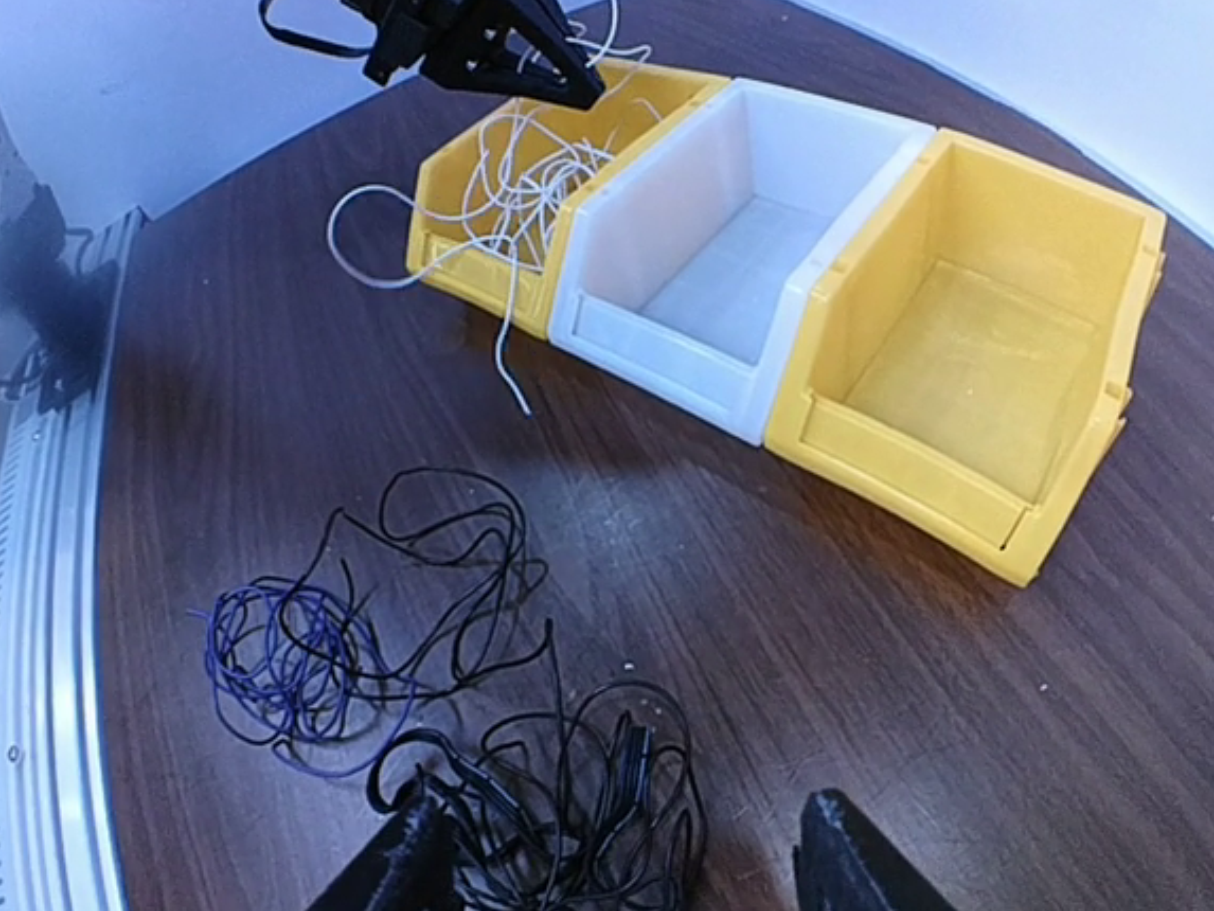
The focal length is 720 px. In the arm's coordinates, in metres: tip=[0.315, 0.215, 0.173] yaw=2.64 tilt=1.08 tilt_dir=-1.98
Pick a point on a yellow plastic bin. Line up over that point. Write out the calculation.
Yellow plastic bin: at (958, 373)
Going straight down, the gripper lands at: (708, 884)
Error right in the image ≈ 0.137 m
Error up in the image ≈ 0.206 m
Image right, in the arm's axes = (cos(yaw), sin(yaw)) = (cos(2.64), sin(2.64)) = (-0.877, 0.481)
Image up, in the arm's axes = (-sin(yaw), cos(yaw)) = (-0.481, -0.877)
Move = error right × image right + error up × image up = 0.137 × (-0.877, 0.481) + 0.206 × (-0.481, -0.877) = (-0.219, -0.115) m
New position = tip + move = (0.315, 0.215) + (-0.219, -0.115) = (0.096, 0.100) m
Distance to move = √((-0.219)² + (-0.115)²) = 0.247 m
Already lined up (within 0.02 m)? 0.247 ≥ 0.02, so no
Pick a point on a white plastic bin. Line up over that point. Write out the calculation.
White plastic bin: at (700, 251)
Going straight down, the gripper lands at: (708, 884)
Error right in the image ≈ 0.020 m
Error up in the image ≈ 0.317 m
Image right, in the arm's axes = (cos(yaw), sin(yaw)) = (cos(2.64), sin(2.64)) = (-0.877, 0.481)
Image up, in the arm's axes = (-sin(yaw), cos(yaw)) = (-0.481, -0.877)
Move = error right × image right + error up × image up = 0.020 × (-0.877, 0.481) + 0.317 × (-0.481, -0.877) = (-0.170, -0.268) m
New position = tip + move = (0.315, 0.215) + (-0.170, -0.268) = (0.145, -0.053) m
Distance to move = √((-0.170)² + (-0.268)²) = 0.317 m
Already lined up (within 0.02 m)? 0.317 ≥ 0.02, so no
